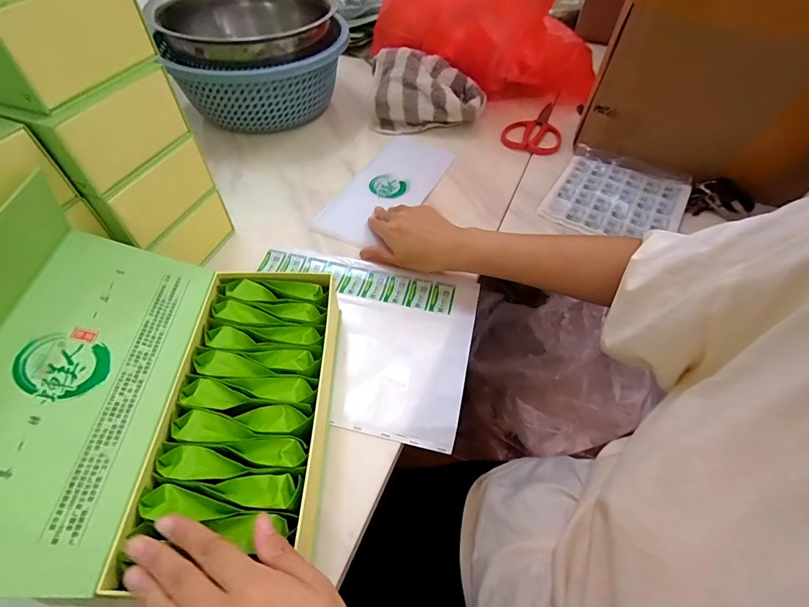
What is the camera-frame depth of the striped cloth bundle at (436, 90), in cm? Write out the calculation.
Edge pixels: (372, 97), (486, 98)
Actual size across the view ≈ 19.7 cm
Size in the image = √((486 - 372)² + (98 - 97)²) = 114 px
Focal length ≈ 390 px
Depth = focal length · actual size / size in the image = 390 · 19.7 / 114 = 67.4 cm
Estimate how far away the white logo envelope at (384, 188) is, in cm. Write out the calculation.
Edge pixels: (431, 146), (338, 240)
Actual size across the view ≈ 19.8 cm
Size in the image = √((431 - 338)² + (240 - 146)²) = 132 px
Depth = focal length · actual size / size in the image = 390 · 19.8 / 132 = 58.5 cm
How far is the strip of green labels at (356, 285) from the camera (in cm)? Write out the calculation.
Edge pixels: (263, 259), (454, 298)
Actual size across the view ≈ 23.4 cm
Size in the image = √((454 - 263)² + (298 - 259)²) = 195 px
Depth = focal length · actual size / size in the image = 390 · 23.4 / 195 = 46.8 cm
